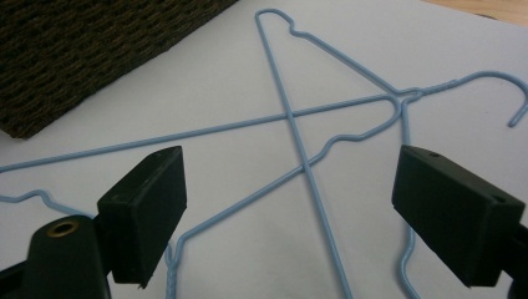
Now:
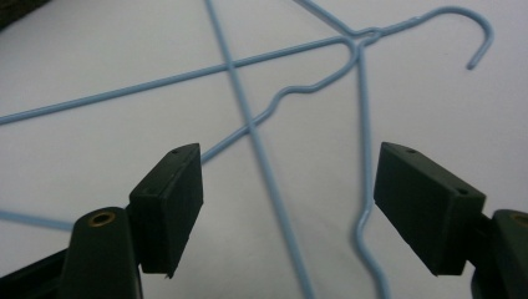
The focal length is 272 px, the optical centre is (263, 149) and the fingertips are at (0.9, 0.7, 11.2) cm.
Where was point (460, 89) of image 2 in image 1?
[500, 144]
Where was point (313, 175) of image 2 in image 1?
[360, 212]
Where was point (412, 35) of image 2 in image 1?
[453, 95]
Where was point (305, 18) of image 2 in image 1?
[354, 78]
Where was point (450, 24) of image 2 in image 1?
[489, 86]
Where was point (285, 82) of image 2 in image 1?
[336, 131]
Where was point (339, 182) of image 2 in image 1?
[384, 220]
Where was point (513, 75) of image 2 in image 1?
out of view
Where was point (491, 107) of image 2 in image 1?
out of view
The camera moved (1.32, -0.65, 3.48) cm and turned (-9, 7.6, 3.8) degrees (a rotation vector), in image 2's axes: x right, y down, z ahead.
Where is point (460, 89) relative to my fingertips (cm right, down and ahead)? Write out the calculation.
Same point in image 1: (500, 144)
Lens distortion: small, but the shift is too small to rely on once the turn is undone
Estimated depth ≈ 18.8 cm
Right of the camera ≈ 13.8 cm
Down from the camera ≈ -4.2 cm
Offset = (right, down, depth) − fingertips = (13.8, -4.2, 18.8) − (0.9, 0.7, 11.2) = (12.9, -4.9, 7.6) cm
Is that point where the fingertips would close? no
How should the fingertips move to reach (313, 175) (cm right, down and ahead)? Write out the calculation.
Same point in image 1: (360, 212)
Lens distortion: small
With the camera's turn undone = (360, 212) rotated by (9, -7.6, -3.8) degrees = (322, 162)
Shift in y = 162 − 175 = -13 px
Pixels from centre = 162 − 149 = 13 px
Depth = (focal length × move down − pixels from centre × move ahead) / shift = (272 × (-0.65) − 13 × 3.48) / (-13) = (-176.8 − 45.24) / (-13) = -222.04 / (-13) = 17.1 cm
Right of the camera = (x − centre x) × depth / focal length = (313 − 263) × 17.1 / 272 = 3.1 cm
Down from the camera = (y − centre y) × depth / focal length = (175 − 149) × 17.1 / 272 = 1.6 cm
Offset = (right, down, depth) − fingertips = (3.1, 1.6, 17.1) − (0.9, 0.7, 11.2) = (2.2, 0.9, 5.9) cm
Is that point where the fingertips would close? no
